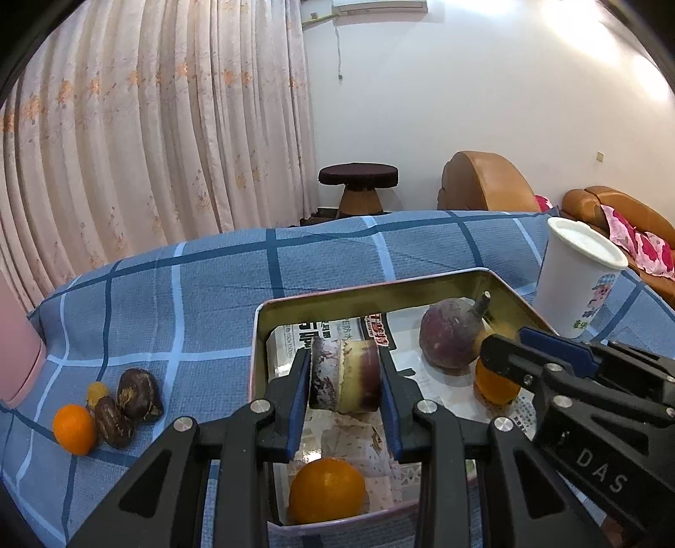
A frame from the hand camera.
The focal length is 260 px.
the dark purple passion fruit seen at <449, 337> z distance from camera	155 millimetres.
depth reading for the metal tin seen at <295, 310>	195 millimetres.
depth reading for the small orange seen at <496, 386>	136 millimetres.
depth at the blue checked cloth seen at <190, 304>	223 millimetres.
the point at <425, 302> distance from lens	219 millimetres.
